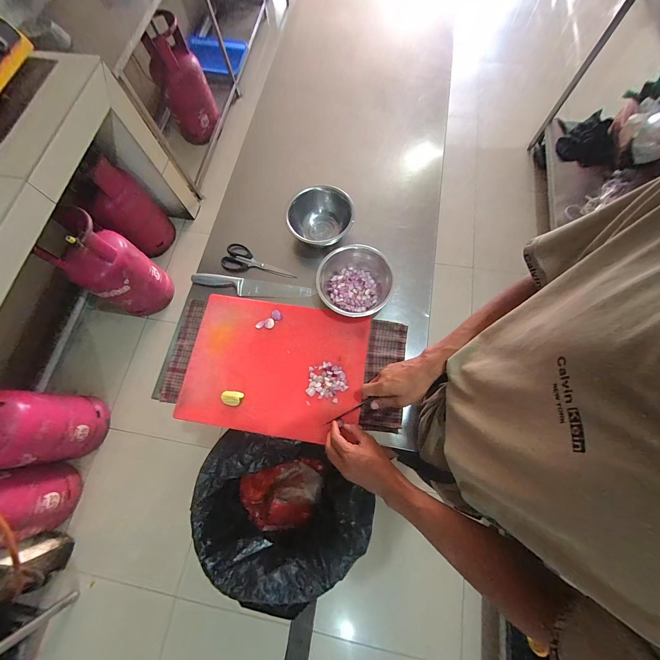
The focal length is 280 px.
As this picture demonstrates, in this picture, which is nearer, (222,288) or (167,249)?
(222,288)

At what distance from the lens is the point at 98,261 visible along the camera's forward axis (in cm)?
124.3

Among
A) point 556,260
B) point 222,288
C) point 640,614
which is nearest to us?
point 640,614

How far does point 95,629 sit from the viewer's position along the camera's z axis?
1215 millimetres

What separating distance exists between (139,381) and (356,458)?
145.9 centimetres

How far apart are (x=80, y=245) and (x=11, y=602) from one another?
1.419 meters

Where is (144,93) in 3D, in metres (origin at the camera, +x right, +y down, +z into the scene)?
(-1.332, -1.696, 2.013)

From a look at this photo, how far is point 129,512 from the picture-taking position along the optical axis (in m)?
1.384

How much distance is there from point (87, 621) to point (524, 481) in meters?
1.902

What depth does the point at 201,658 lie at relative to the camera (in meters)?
1.292

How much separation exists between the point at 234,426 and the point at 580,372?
0.557 metres

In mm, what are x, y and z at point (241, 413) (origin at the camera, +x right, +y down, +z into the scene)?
(-184, 173, 586)

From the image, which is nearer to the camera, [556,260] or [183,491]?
[556,260]

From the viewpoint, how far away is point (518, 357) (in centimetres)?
32.2

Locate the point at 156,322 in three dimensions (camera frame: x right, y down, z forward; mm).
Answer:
(-971, -44, 1573)

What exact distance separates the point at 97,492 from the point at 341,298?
1.575 meters

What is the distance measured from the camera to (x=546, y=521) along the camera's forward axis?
25.5cm

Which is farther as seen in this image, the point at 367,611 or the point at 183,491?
the point at 183,491

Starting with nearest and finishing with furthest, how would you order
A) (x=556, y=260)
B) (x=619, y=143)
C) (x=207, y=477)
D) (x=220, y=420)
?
(x=556, y=260) < (x=220, y=420) < (x=207, y=477) < (x=619, y=143)

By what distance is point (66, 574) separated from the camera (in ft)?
4.016

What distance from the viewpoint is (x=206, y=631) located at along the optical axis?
133.8cm

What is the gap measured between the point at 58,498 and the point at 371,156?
1910 mm

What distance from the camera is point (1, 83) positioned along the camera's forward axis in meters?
0.964
